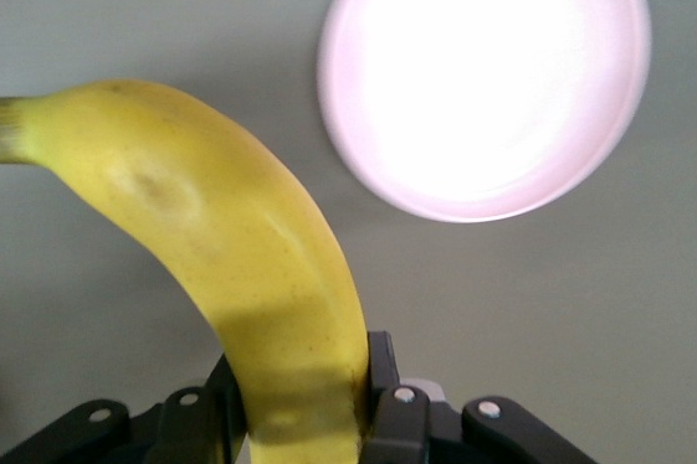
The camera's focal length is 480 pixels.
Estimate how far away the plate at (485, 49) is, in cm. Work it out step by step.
True span ≈ 20.5 cm
Opposite edges: (319, 57), (649, 57)
Span in pixels = 649 - 319 = 330 px
Depth = focal length × true span / span in pixels = 480 × 20.5 / 330 = 29.8 cm
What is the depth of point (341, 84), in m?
0.301
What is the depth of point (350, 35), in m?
0.294
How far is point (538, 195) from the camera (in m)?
0.328
